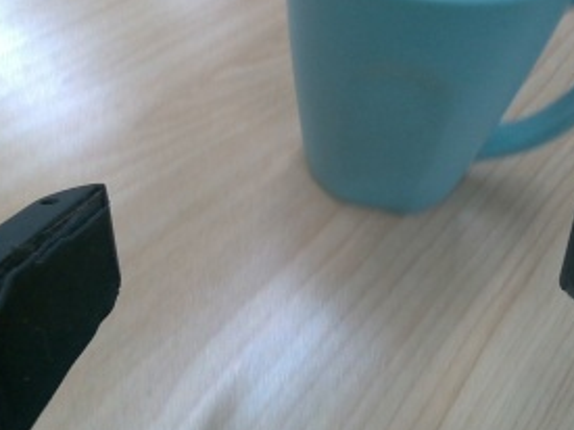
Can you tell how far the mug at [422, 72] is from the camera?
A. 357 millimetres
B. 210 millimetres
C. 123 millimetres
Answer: C.
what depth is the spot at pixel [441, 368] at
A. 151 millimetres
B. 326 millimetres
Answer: A.
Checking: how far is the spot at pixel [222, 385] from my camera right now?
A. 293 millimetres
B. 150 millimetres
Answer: B.
